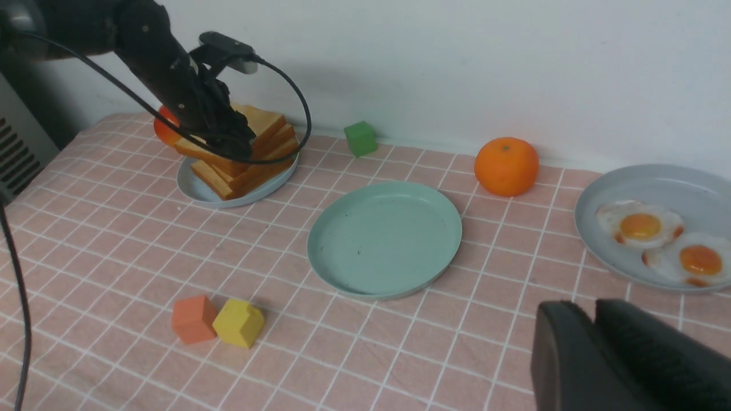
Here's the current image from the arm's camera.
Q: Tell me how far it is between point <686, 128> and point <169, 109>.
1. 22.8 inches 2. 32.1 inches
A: 1
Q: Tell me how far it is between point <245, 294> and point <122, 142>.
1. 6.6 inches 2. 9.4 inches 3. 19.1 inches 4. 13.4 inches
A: 3
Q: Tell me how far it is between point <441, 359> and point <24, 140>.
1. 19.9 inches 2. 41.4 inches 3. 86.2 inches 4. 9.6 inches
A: 2
